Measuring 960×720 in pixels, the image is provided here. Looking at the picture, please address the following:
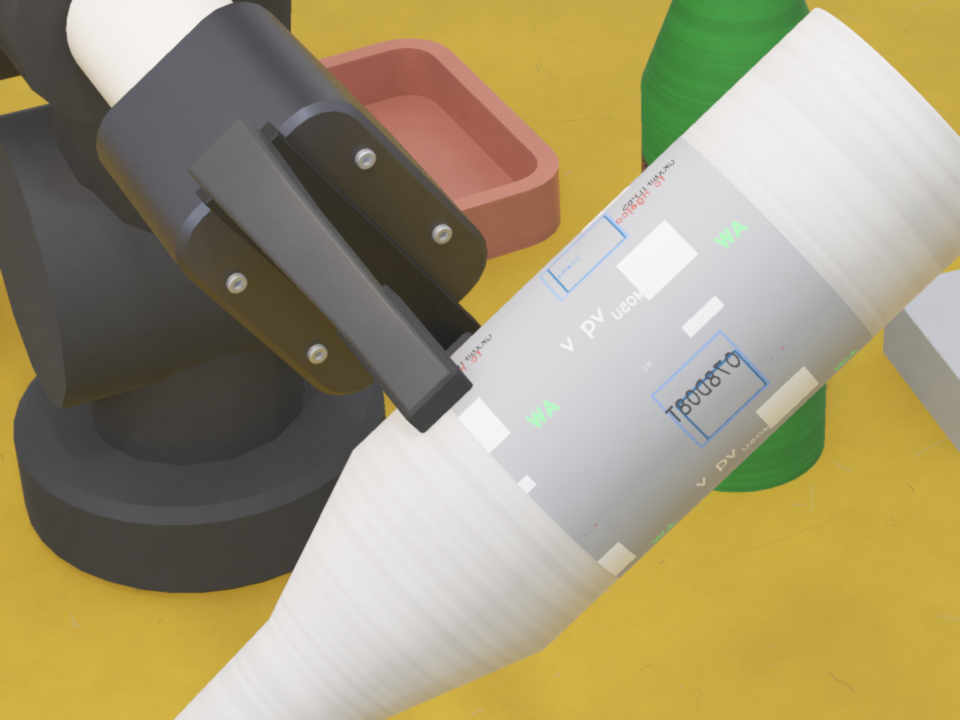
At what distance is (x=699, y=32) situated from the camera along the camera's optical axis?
2.823 ft

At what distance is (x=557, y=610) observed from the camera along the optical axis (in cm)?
60.9

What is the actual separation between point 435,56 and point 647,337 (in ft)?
1.839

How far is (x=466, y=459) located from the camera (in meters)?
0.598

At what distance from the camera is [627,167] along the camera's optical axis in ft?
3.648

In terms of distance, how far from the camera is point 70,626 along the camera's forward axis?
905mm

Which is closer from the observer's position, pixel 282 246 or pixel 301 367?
pixel 282 246

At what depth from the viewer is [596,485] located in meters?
0.596

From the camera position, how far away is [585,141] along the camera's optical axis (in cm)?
112.9

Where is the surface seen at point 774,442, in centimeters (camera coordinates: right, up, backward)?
(9.6, -2.7, -93.5)

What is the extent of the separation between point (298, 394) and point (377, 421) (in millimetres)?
27

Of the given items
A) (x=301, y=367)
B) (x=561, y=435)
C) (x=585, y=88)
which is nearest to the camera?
(x=561, y=435)

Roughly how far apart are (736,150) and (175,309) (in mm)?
302

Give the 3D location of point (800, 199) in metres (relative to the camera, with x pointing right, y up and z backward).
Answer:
(0.066, 0.033, -0.591)

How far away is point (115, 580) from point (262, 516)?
0.055m

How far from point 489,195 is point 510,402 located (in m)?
0.461

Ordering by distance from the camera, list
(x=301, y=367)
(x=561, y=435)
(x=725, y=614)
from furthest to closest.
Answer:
(x=725, y=614), (x=301, y=367), (x=561, y=435)

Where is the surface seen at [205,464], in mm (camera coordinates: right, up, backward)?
(-87, -33, -912)

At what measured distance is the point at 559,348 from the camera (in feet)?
1.962

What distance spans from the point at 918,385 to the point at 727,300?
39.9 cm

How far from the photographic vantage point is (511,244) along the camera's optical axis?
1.065 meters

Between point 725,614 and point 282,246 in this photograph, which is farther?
point 725,614
